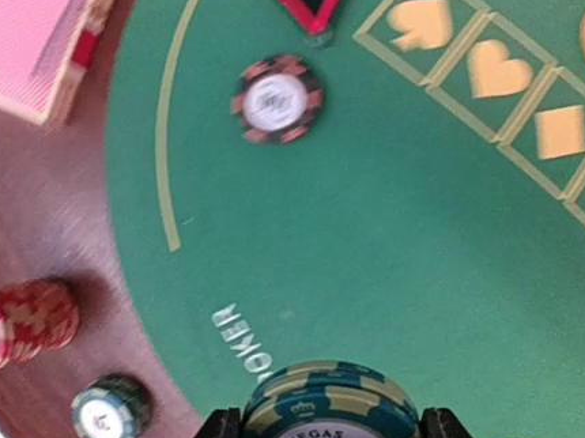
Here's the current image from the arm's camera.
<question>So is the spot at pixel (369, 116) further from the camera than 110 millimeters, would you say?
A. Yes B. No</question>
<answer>A</answer>
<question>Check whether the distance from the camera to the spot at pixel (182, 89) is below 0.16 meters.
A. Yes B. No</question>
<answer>B</answer>
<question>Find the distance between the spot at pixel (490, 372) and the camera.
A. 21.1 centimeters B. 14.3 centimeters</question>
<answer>A</answer>
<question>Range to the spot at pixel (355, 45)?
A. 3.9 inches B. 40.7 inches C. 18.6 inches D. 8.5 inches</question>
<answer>D</answer>
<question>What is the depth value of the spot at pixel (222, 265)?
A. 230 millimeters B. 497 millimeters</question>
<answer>A</answer>
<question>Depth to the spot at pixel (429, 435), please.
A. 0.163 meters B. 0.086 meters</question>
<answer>B</answer>
